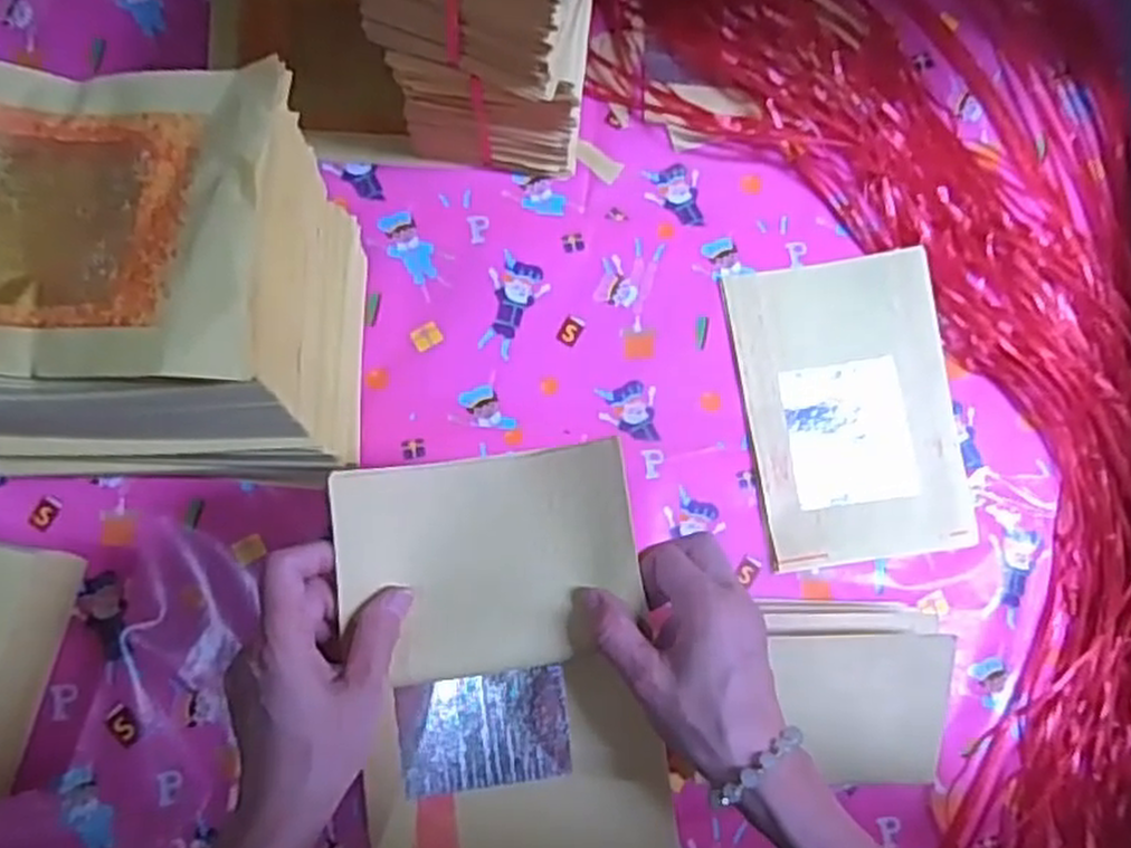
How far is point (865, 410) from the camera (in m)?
0.65
